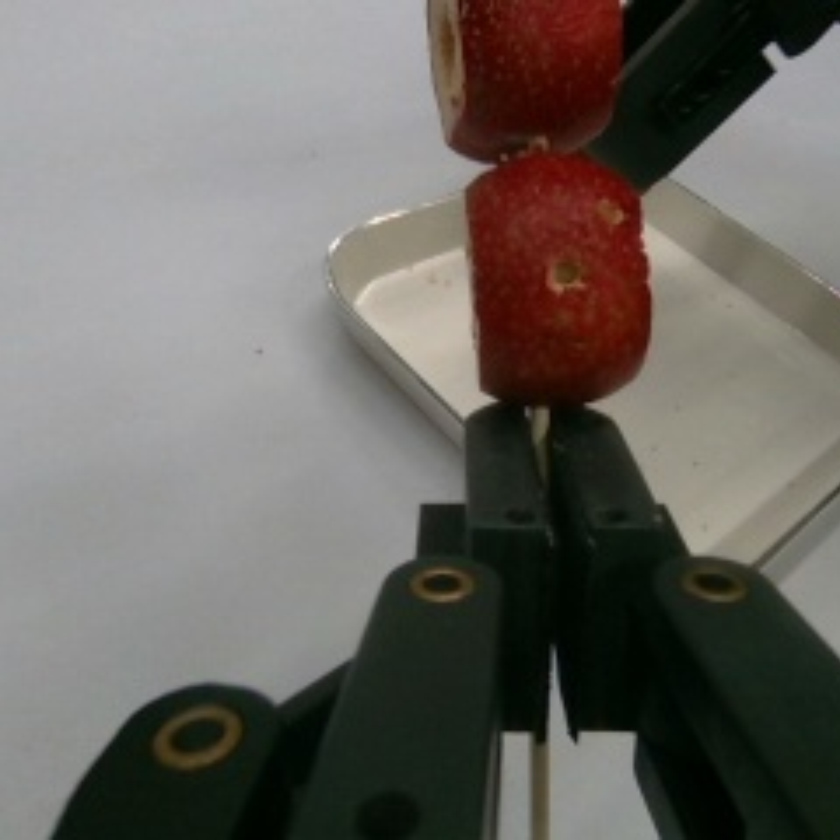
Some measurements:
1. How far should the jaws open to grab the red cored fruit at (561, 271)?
20 millimetres
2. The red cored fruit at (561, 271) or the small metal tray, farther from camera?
the small metal tray
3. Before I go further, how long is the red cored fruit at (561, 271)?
29 millimetres
